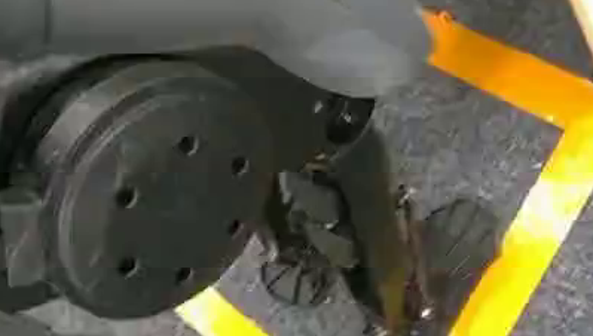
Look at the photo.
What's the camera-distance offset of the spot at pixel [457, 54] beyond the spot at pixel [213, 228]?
52.9 cm.
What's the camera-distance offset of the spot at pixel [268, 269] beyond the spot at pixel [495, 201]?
14.7 cm.
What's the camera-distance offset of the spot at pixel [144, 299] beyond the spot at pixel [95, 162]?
4.1 cm.
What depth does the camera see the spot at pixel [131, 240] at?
27.9 cm.
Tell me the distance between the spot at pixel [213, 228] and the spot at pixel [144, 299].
4.5 cm.
